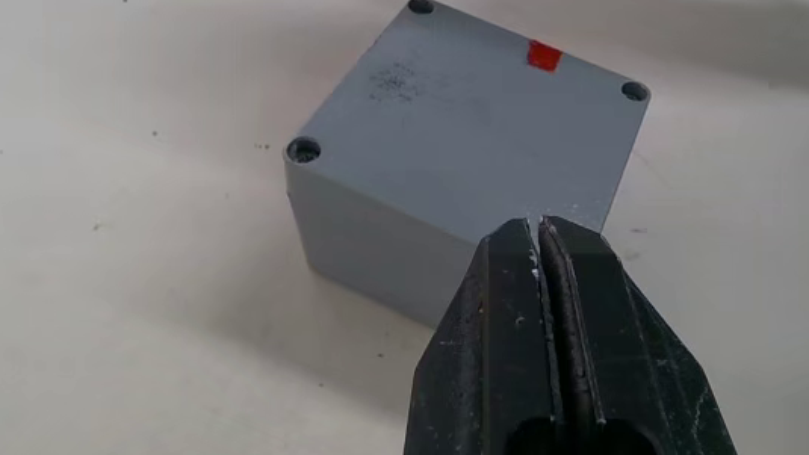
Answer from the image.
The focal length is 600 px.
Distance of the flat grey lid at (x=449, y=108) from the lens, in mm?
150 mm
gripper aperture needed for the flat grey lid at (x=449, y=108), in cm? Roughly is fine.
7 cm
